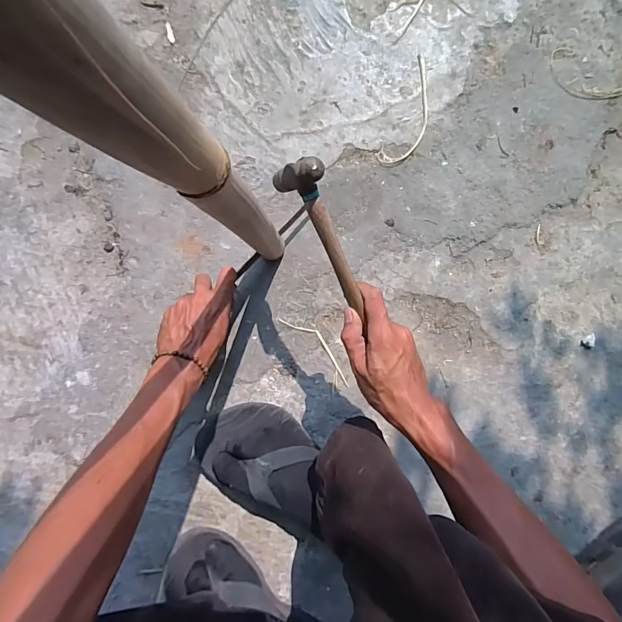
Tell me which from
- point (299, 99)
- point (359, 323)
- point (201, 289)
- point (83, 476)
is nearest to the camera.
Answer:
point (83, 476)

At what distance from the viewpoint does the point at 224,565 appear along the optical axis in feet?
1.931

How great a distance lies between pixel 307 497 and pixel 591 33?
2.901 feet

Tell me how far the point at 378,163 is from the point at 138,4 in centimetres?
44.3

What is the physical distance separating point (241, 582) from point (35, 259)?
52.9cm

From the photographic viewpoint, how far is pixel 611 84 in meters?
0.584

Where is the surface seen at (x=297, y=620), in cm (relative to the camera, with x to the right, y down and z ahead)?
(-1.1, 43.2, 61.4)

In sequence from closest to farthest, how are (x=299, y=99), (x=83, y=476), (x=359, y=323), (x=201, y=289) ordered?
(x=83, y=476), (x=359, y=323), (x=201, y=289), (x=299, y=99)

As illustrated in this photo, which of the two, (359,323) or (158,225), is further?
(158,225)

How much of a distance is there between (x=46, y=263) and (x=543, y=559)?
0.678 m

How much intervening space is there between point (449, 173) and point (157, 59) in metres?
0.480

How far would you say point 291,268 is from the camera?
0.598 m

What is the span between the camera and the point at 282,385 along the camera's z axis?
2.012ft

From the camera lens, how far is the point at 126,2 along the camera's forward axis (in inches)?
23.06

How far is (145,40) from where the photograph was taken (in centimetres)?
58.0

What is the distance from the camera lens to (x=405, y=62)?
0.579 meters

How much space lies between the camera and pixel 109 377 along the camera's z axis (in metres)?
0.594

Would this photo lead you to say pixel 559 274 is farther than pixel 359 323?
Yes

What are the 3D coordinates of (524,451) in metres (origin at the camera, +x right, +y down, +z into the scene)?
(0.353, 0.224, 0.632)

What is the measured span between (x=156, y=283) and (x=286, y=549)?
0.435 m

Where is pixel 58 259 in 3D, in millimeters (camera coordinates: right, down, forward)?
(-349, -80, 593)

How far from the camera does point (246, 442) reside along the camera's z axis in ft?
1.851

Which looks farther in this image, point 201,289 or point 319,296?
point 319,296
